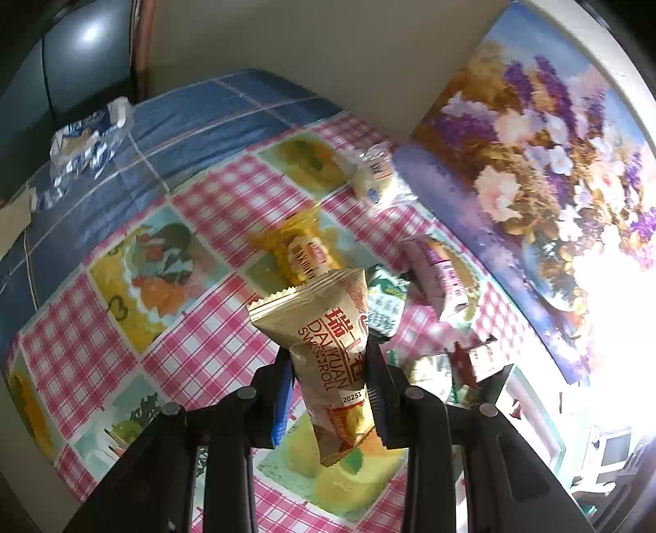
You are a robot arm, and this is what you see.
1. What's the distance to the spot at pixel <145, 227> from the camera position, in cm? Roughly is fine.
21 centimeters
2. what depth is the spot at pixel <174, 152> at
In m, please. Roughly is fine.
0.26 meters
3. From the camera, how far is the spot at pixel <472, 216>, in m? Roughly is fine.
0.32 meters
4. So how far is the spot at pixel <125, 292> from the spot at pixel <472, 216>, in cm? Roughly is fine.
44 centimeters
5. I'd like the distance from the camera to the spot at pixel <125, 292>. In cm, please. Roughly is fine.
18 centimeters
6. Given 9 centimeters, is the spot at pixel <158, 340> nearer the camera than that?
no
